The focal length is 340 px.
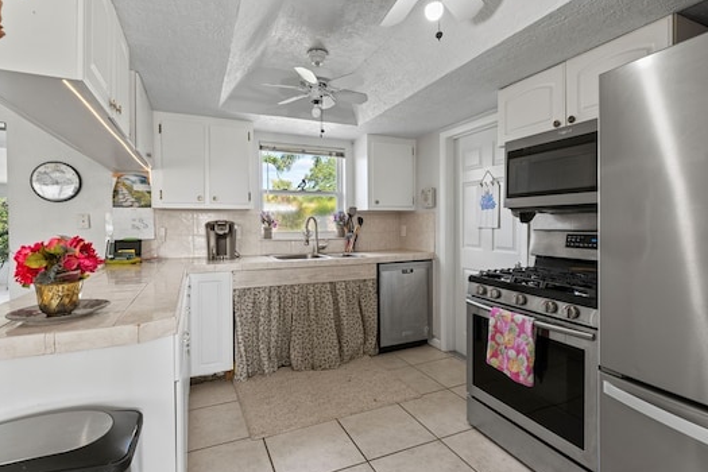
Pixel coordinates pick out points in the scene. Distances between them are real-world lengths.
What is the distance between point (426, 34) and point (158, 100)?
2008 millimetres

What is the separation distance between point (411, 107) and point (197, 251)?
232 centimetres

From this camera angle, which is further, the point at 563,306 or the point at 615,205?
the point at 563,306

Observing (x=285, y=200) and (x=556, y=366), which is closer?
(x=556, y=366)

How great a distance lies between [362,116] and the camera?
3136mm

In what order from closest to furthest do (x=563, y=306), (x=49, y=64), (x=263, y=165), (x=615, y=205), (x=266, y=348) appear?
(x=49, y=64), (x=615, y=205), (x=563, y=306), (x=266, y=348), (x=263, y=165)

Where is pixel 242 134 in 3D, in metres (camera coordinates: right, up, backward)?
(-1.03, 0.94, -3.07)

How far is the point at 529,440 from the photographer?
180 cm

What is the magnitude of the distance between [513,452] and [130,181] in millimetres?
3285

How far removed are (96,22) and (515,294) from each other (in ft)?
7.13

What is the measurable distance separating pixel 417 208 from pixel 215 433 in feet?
8.99

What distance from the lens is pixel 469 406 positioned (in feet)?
7.12

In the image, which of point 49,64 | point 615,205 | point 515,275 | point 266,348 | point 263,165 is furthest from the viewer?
point 263,165

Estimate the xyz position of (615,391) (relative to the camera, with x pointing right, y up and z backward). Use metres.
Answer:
(0.98, -0.58, -1.34)

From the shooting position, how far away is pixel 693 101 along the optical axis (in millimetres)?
1083

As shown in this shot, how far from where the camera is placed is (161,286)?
1593 millimetres

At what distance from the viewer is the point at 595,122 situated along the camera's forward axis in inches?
69.2

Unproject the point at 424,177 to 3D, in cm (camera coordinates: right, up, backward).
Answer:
(75, 64, -371)

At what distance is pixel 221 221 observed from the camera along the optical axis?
9.94 feet

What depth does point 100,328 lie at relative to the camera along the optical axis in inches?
37.2

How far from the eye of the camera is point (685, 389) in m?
1.13

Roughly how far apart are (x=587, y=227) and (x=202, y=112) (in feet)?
9.69
